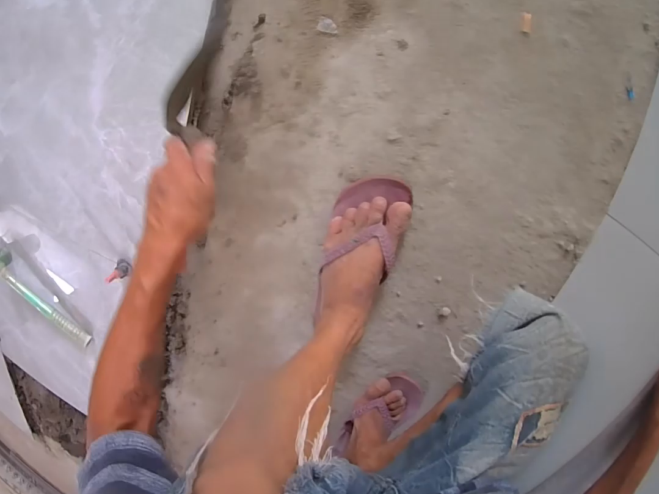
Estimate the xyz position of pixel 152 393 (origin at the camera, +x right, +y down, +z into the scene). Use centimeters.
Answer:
(-16.9, 14.9, 32.3)

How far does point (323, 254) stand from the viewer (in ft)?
1.731

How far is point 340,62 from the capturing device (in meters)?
0.433

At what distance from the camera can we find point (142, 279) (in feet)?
1.077

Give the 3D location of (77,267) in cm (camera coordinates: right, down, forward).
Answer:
(-47.6, 4.7, 60.4)

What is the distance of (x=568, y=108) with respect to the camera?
413 mm

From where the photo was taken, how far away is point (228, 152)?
1.649 feet

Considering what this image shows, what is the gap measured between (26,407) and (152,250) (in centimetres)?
130.1

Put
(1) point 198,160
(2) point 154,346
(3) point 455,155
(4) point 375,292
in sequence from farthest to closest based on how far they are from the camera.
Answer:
(4) point 375,292
(3) point 455,155
(1) point 198,160
(2) point 154,346

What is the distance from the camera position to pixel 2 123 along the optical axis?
1.586ft

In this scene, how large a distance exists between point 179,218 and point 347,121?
24.6cm

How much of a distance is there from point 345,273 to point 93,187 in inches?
16.88

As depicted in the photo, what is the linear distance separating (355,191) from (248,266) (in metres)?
0.211

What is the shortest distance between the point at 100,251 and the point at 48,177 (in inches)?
6.96

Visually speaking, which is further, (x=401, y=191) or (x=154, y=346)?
(x=401, y=191)

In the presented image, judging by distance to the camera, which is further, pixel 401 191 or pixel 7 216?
pixel 7 216

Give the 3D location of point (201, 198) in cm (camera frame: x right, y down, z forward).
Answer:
(-12.7, -4.9, 36.0)

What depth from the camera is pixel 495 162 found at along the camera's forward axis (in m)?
0.458

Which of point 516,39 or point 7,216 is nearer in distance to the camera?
point 516,39

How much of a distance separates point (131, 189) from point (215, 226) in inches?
5.67

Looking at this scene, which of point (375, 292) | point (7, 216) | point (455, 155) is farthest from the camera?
point (7, 216)

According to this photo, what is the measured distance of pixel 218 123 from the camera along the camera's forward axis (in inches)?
19.19

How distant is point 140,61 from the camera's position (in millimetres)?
427
